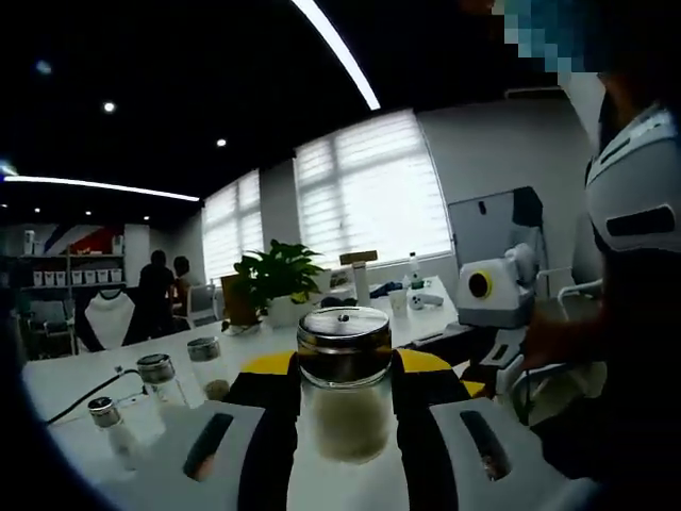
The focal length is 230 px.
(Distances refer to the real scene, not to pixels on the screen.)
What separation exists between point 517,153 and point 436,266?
4.932 feet

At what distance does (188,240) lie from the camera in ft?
12.65

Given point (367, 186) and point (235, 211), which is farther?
point (235, 211)

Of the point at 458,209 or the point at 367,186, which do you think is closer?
the point at 458,209

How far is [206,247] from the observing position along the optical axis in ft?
11.83

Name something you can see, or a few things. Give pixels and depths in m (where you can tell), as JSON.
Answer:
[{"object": "bottle", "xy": [346, 396], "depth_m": 0.087}, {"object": "table", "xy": [64, 383]}]

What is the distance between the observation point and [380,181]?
2.38 m

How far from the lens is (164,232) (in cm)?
378.3

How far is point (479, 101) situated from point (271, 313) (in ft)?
9.22

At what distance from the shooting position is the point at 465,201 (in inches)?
70.98

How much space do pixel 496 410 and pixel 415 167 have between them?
2.48 meters

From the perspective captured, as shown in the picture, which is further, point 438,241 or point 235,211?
point 235,211

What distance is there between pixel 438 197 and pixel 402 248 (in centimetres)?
66.1

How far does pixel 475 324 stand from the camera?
18.6cm

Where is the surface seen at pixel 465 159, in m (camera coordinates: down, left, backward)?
(-0.953, -1.191, -1.900)

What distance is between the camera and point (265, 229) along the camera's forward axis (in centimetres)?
296.3

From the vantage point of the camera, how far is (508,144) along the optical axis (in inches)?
65.93

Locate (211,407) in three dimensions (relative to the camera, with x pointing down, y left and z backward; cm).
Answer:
(5.2, 4.6, -5.2)
